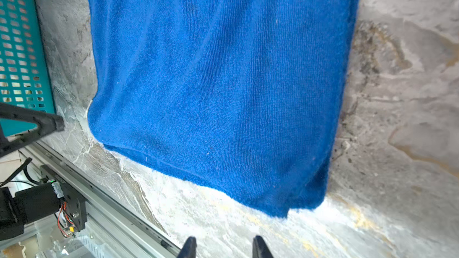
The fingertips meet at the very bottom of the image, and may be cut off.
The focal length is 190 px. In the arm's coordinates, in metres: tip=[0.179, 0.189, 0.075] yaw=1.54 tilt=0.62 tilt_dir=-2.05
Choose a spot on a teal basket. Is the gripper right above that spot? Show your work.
Teal basket: at (8, 65)
Spot straight below the gripper: (262, 198)
Offset right in the picture: about -0.391 m
Offset up in the picture: about 0.116 m
Picture right, in the arm's axes = (cos(yaw), sin(yaw)) = (cos(1.54), sin(1.54)) = (0.031, 1.000)
Picture up, in the arm's axes = (-sin(yaw), cos(yaw)) = (-1.000, 0.031)
Move = offset right * picture right + offset up * picture up = -0.391 * (0.031, 1.000) + 0.116 * (-1.000, 0.031) = (-0.128, -0.387) m
Goal = tip + move = (0.179, 0.189) + (-0.128, -0.387) = (0.051, -0.198) m
Length of the move = sqrt((-0.128)^2 + (-0.387)^2) = 0.408 m
Lined up (within 0.02 m)? 0.408 >= 0.02, so no
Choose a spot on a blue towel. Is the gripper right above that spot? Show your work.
Blue towel: at (220, 57)
Spot straight below the gripper: (262, 198)
Offset right in the picture: about -0.037 m
Offset up in the picture: about 0.097 m
Picture right, in the arm's axes = (cos(yaw), sin(yaw)) = (cos(1.54), sin(1.54)) = (0.031, 1.000)
Picture up, in the arm's axes = (-sin(yaw), cos(yaw)) = (-1.000, 0.031)
Move = offset right * picture right + offset up * picture up = -0.037 * (0.031, 1.000) + 0.097 * (-1.000, 0.031) = (-0.098, -0.034) m
Goal = tip + move = (0.179, 0.189) + (-0.098, -0.034) = (0.081, 0.155) m
Length of the move = sqrt((-0.098)^2 + (-0.034)^2) = 0.104 m
Lined up (within 0.02 m)? 0.104 >= 0.02, so no
